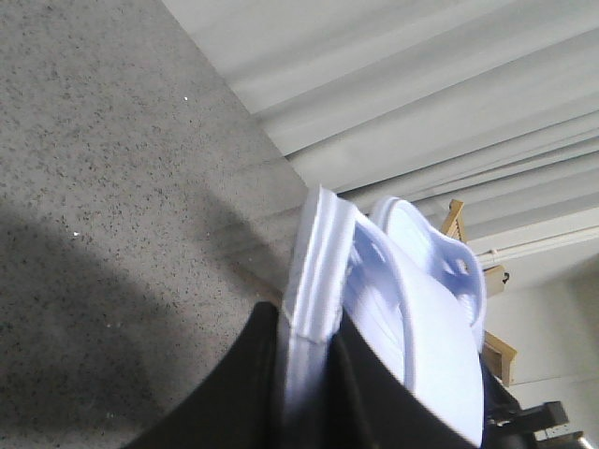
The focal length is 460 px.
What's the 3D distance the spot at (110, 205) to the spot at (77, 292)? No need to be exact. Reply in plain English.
Measured in 3D, the distance from the spot at (110, 205) to the spot at (77, 292) is 74 mm.

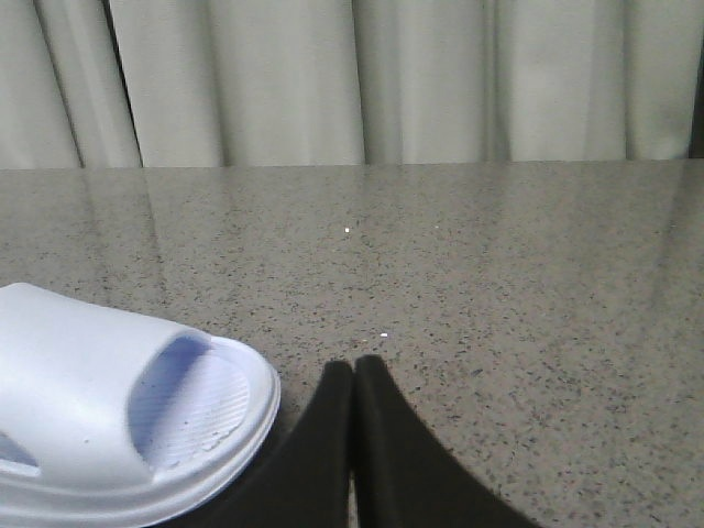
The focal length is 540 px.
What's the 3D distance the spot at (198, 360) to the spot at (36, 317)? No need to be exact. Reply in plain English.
Measured in 3D, the distance from the spot at (198, 360) to the spot at (36, 317) is 66 mm.

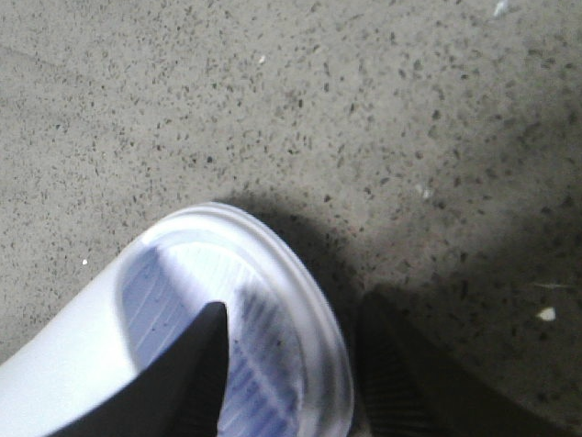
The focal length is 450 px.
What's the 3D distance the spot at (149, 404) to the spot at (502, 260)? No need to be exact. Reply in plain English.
Measured in 3D, the distance from the spot at (149, 404) to the spot at (502, 260) is 85 mm.

